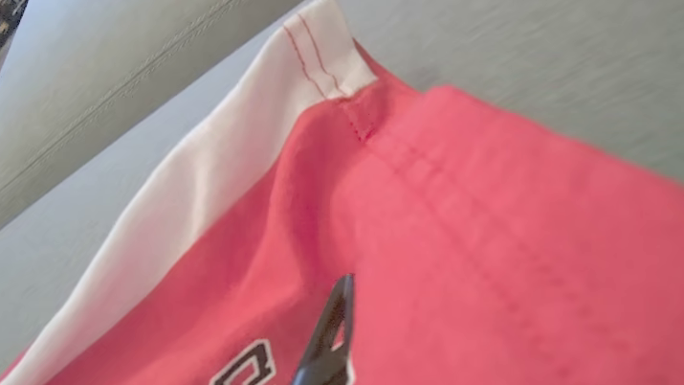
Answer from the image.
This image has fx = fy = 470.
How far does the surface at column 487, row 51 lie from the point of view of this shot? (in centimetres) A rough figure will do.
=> around 14 centimetres
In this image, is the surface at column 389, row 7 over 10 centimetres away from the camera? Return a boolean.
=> true
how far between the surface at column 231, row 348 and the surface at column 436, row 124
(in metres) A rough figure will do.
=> around 0.07 metres
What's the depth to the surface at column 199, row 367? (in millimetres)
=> around 102 millimetres
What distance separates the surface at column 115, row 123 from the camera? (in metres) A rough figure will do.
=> around 0.45 metres
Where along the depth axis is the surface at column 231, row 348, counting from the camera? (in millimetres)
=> around 101 millimetres
